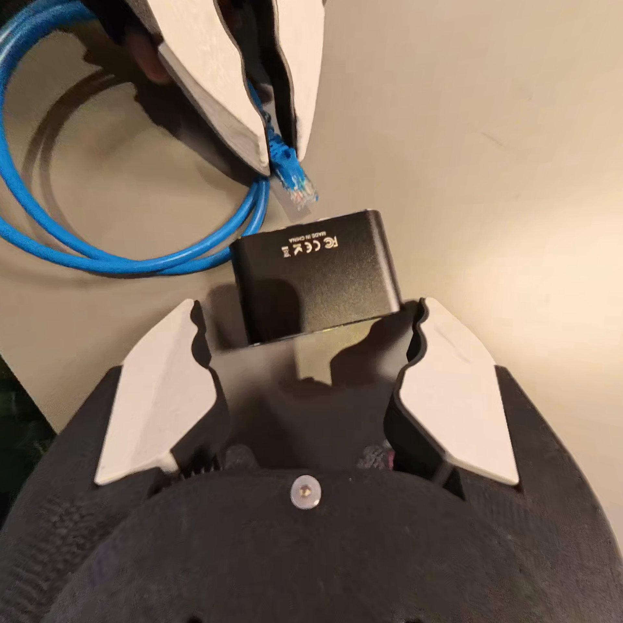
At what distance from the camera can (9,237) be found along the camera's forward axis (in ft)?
0.412

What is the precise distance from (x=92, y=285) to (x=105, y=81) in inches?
4.80

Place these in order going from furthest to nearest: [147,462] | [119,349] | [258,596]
[119,349]
[147,462]
[258,596]

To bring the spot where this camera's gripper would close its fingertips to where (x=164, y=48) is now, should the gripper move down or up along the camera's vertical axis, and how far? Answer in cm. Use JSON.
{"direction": "up", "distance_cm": 8.3}

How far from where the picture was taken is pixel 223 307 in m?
0.141

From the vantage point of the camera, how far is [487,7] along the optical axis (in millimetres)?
157

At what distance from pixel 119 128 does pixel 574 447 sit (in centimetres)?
30.1

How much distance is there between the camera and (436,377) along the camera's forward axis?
0.260 ft

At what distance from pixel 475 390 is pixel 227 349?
0.367 ft

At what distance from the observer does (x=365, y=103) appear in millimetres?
152

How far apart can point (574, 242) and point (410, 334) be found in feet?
0.340

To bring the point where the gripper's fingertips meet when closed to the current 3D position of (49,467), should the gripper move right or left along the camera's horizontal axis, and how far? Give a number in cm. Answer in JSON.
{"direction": "left", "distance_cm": 5.6}

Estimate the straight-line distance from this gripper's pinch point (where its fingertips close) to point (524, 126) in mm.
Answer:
157

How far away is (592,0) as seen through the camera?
15.6cm

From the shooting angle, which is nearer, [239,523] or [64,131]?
[239,523]

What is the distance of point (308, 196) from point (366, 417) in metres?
0.114

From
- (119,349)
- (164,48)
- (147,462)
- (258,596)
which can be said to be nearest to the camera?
(258,596)

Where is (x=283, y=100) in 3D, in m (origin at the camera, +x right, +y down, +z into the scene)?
(-0.013, -0.095, 0.118)

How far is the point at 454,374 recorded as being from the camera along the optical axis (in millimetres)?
80

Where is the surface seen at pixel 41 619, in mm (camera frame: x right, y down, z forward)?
(-40, 46, 39)

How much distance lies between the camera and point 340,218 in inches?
4.84

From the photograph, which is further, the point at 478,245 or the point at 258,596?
the point at 478,245

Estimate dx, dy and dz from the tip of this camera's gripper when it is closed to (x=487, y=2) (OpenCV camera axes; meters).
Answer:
(0.107, -0.177, 0.013)

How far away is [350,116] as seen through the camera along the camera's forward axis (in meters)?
0.151

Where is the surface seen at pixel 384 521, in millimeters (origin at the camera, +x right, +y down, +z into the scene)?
(13, 37, 46)

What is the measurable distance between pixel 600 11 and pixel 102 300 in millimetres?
334

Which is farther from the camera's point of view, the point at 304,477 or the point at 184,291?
the point at 184,291
